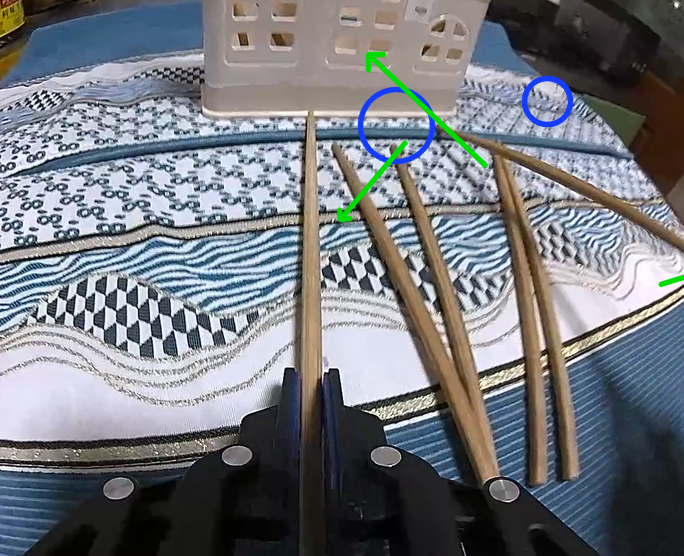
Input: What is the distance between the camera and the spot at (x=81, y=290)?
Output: 13.7cm
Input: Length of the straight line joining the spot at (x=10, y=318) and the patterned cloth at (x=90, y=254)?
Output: 5.0cm
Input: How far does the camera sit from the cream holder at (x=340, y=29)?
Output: 19.3cm
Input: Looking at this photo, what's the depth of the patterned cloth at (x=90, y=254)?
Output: 14.8cm
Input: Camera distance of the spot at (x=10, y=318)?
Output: 12.1cm
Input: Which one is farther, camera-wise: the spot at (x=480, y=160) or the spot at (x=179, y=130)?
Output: the spot at (x=480, y=160)
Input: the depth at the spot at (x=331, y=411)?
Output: 9.8cm
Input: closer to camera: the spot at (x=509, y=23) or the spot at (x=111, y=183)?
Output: the spot at (x=111, y=183)
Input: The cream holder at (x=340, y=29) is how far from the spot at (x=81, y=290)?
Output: 19.7cm
